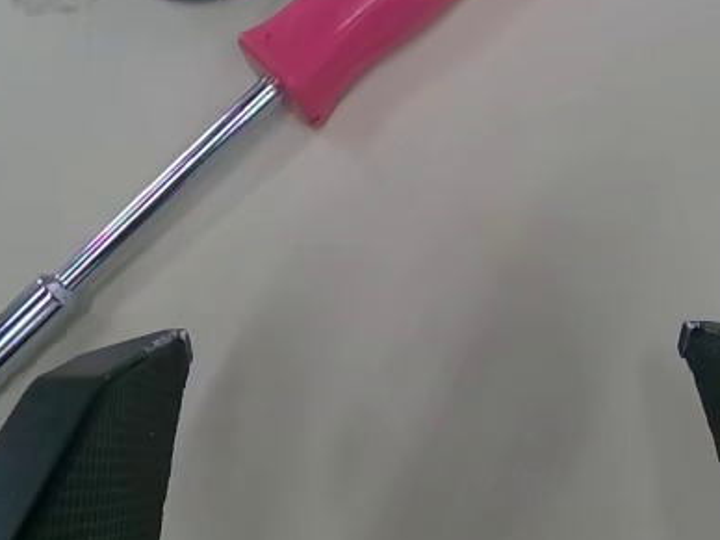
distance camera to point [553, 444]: 12.4 centimeters
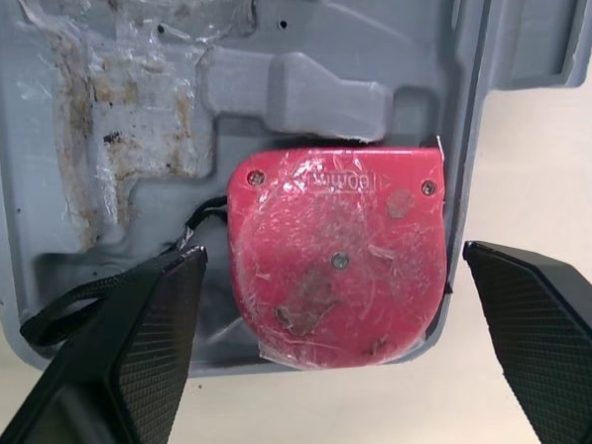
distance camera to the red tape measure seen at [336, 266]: 9.3 centimeters
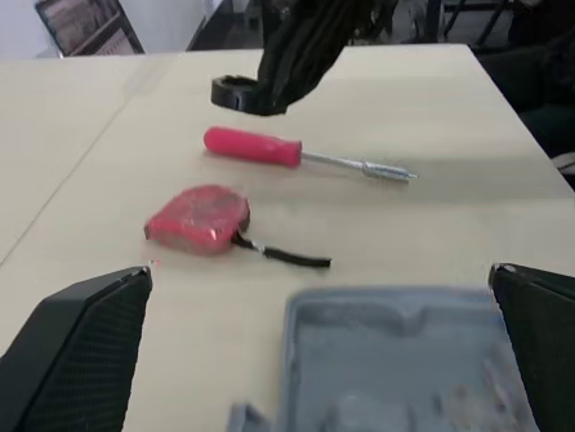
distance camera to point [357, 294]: 25.4 centimeters
